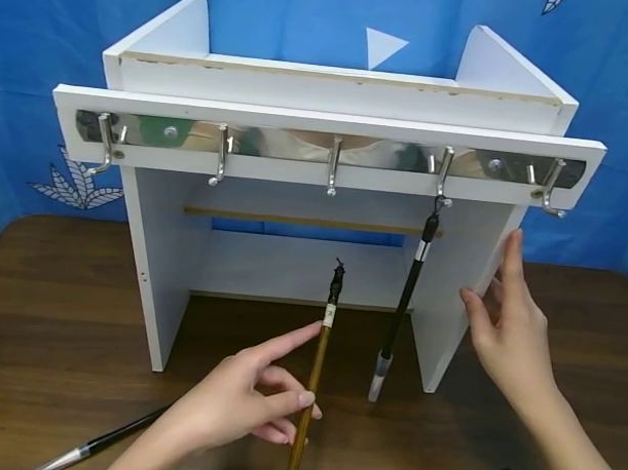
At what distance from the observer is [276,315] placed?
1.929 feet

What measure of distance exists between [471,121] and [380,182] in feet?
0.261

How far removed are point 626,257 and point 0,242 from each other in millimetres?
988

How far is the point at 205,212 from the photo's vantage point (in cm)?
55.6

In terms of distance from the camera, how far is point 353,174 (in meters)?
0.343

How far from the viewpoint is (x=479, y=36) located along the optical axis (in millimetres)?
483

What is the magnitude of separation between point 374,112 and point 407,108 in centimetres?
2.2

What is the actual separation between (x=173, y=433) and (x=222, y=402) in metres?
0.039

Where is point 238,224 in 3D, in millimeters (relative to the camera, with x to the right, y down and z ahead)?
(-117, -20, 743)

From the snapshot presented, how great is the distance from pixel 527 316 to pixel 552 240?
0.408 metres

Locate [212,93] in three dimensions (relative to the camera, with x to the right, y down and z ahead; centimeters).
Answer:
(-6.9, -10.6, 31.1)

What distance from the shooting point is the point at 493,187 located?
1.215 ft

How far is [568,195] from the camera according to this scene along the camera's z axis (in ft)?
1.143

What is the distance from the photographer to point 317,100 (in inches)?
12.27

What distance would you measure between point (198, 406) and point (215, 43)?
1.410ft

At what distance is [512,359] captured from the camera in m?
0.405

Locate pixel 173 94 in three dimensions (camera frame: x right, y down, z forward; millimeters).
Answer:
(-95, -106, 311)

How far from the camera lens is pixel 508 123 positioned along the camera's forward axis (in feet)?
1.049
